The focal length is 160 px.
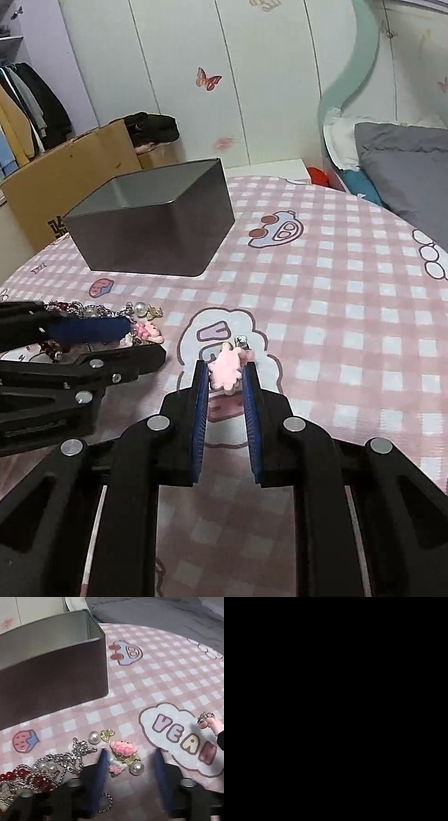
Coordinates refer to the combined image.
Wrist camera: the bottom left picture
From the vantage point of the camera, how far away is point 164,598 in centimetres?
101.1

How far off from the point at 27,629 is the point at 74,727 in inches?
5.35

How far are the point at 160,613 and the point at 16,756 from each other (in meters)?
1.025

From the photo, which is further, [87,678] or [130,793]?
[87,678]

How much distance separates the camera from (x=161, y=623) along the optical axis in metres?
0.756

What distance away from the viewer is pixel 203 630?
70.9 centimetres

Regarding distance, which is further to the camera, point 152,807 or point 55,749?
point 55,749

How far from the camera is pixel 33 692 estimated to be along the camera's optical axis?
13.2 centimetres

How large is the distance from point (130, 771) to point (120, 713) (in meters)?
0.057

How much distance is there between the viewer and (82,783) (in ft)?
0.260

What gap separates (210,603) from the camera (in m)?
1.103

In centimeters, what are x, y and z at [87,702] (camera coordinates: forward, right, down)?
(16.6, -2.5, -0.7)

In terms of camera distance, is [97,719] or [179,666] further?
[179,666]

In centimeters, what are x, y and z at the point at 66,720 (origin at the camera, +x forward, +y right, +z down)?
(15.4, -4.5, 1.1)

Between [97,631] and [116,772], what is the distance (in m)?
0.124

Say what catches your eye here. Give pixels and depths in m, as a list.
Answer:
- pearl [136,767]: 0.122 m
- pink charm [122,747]: 0.124 m
- dark open metal box [38,674]: 0.120 m

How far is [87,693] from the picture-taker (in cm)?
15.8

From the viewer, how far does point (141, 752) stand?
130 mm
